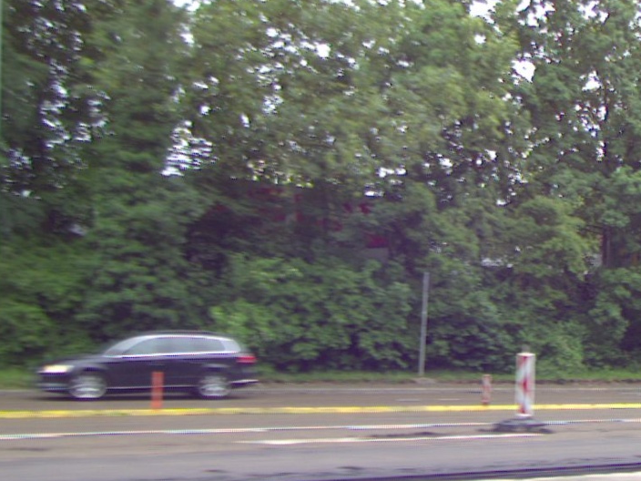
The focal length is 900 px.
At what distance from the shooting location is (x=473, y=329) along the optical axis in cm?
2887

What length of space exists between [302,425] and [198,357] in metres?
7.09

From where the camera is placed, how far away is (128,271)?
2290cm

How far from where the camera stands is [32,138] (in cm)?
2948

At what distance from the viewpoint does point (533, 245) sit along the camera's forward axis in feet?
99.5

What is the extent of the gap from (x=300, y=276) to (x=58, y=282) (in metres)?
6.96

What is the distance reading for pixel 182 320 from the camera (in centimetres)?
2469

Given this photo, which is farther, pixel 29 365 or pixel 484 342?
pixel 484 342

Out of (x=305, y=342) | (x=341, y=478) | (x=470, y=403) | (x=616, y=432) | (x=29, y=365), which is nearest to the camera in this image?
(x=341, y=478)

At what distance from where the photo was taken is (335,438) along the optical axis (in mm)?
12011

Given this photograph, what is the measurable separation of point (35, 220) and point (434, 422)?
15.9 metres

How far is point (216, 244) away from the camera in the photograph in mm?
26731

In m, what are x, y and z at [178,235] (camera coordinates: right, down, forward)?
(-3.63, -0.07, 24.27)

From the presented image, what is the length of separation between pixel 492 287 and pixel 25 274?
14.9m

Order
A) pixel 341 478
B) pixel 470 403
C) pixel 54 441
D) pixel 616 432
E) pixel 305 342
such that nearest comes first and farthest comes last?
pixel 341 478 → pixel 54 441 → pixel 616 432 → pixel 470 403 → pixel 305 342

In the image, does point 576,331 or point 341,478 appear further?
point 576,331

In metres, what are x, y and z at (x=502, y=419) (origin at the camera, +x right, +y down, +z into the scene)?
(3.21, 3.01, 15.36)

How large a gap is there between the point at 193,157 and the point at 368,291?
6240 mm

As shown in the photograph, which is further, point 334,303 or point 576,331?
point 576,331

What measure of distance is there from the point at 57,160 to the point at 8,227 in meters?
3.10

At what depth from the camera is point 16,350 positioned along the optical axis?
2309 centimetres

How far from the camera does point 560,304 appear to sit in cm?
3391

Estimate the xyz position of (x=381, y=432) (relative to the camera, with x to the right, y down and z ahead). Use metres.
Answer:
(0.88, 2.67, 12.83)
